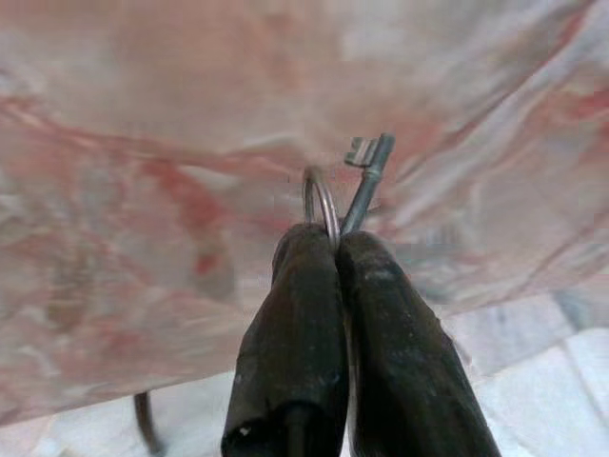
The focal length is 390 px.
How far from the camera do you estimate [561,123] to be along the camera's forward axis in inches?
9.08

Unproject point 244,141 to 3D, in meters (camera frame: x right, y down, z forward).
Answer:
(-0.027, -0.039, 0.186)

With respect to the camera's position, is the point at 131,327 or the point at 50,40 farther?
the point at 131,327

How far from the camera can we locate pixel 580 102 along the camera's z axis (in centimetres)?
21.8

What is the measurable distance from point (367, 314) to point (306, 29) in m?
0.12

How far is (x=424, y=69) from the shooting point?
0.17 meters

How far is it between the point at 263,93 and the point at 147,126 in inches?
2.04

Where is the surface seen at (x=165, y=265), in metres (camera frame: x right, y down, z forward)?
(-0.089, 0.028, 0.254)

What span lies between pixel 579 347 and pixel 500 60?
0.87 meters

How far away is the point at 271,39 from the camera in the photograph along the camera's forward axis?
5.76 inches

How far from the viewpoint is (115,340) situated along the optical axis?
1.074ft

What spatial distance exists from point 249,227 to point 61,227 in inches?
4.01

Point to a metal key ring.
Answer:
(323, 195)

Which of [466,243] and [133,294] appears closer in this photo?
[133,294]

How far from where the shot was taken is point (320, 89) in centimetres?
17.0

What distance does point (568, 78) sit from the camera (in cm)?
19.9

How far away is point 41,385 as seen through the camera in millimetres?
372

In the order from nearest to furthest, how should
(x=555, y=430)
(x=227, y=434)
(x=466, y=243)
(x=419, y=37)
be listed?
(x=227, y=434) → (x=419, y=37) → (x=466, y=243) → (x=555, y=430)
